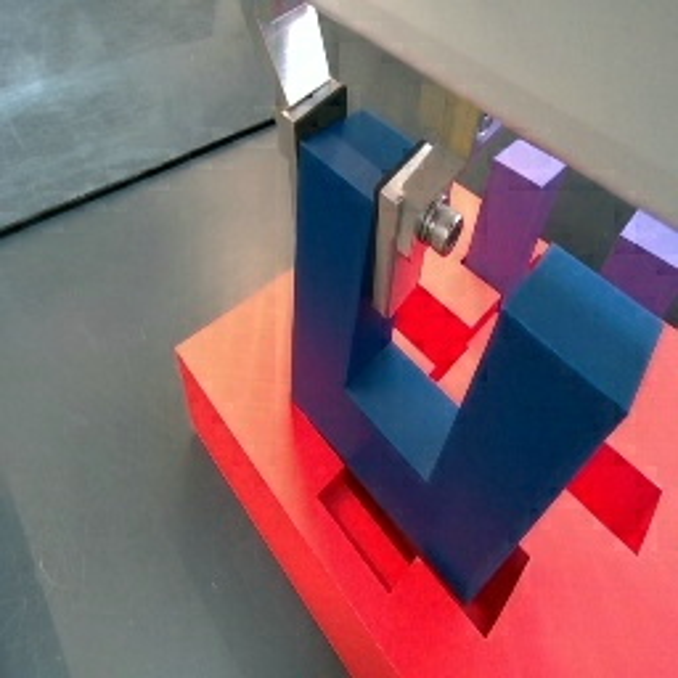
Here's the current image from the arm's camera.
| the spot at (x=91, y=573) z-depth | 20 centimeters |
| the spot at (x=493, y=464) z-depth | 12 centimeters |
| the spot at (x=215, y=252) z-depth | 34 centimeters |
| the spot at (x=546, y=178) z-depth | 22 centimeters |
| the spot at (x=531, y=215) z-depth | 23 centimeters |
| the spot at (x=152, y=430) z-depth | 25 centimeters |
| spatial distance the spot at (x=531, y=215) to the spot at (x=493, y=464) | 14 centimeters |
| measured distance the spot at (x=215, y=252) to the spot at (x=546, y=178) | 24 centimeters |
